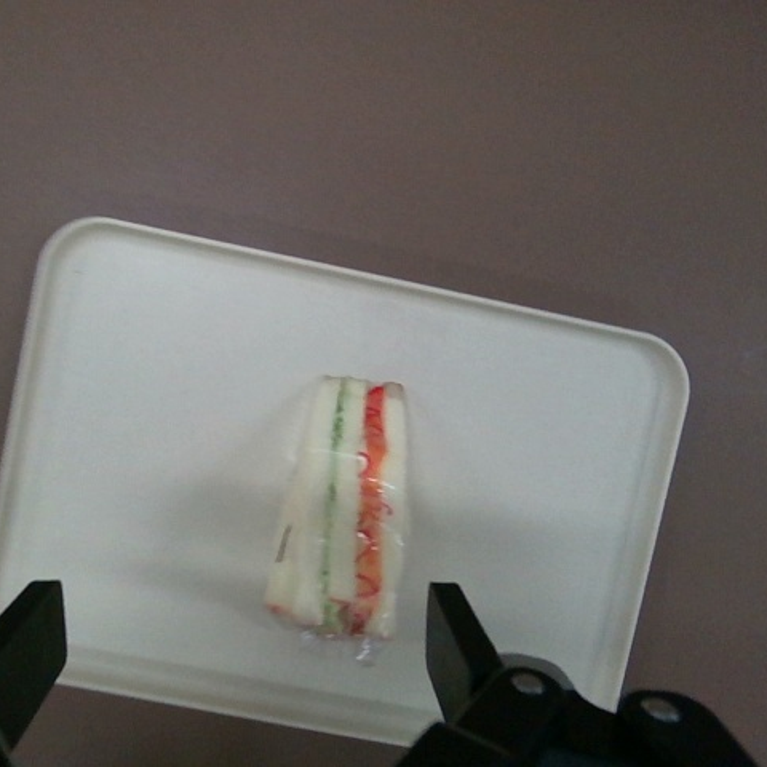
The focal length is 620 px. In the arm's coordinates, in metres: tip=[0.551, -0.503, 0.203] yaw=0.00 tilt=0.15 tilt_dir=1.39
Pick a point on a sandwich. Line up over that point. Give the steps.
Sandwich: pixel (341, 512)
Where the gripper would land: (265, 475)
Offset right in the image ≈ 0.038 m
Offset up in the image ≈ -0.011 m
Image right, in the arm's axes = (cos(yaw), sin(yaw)) = (cos(0.00), sin(0.00)) = (1.000, 0.000)
Image up, in the arm's axes = (-sin(yaw), cos(yaw)) = (0.000, 1.000)
Move = offset right × image right + offset up × image up = 0.038 × (1.000, 0.000) + (-0.011) × (0.000, 1.000) = (0.038, -0.011) m
Goal = tip + move = (0.551, -0.503) + (0.038, -0.011) = (0.589, -0.514) m
Distance to move = √(0.038² + (-0.011)²) = 0.040 m
Lined up to begin with (within 0.02 m)? 0.040 ≥ 0.02, so no
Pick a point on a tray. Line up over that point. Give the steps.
Tray: pixel (131, 416)
Where the gripper would land: (265, 475)
Offset right in the image ≈ -0.077 m
Offset up in the image ≈ 0.035 m
Image right, in the arm's axes = (cos(yaw), sin(yaw)) = (cos(0.00), sin(0.00)) = (1.000, 0.000)
Image up, in the arm's axes = (-sin(yaw), cos(yaw)) = (0.000, 1.000)
Move = offset right × image right + offset up × image up = -0.077 × (1.000, 0.000) + 0.035 × (0.000, 1.000) = (-0.077, 0.035) m
Goal = tip + move = (0.551, -0.503) + (-0.077, 0.035) = (0.474, -0.468) m
Distance to move = √((-0.077)² + 0.035²) = 0.085 m
Lined up to begin with (within 0.02 m)? 0.085 ≥ 0.02, so no
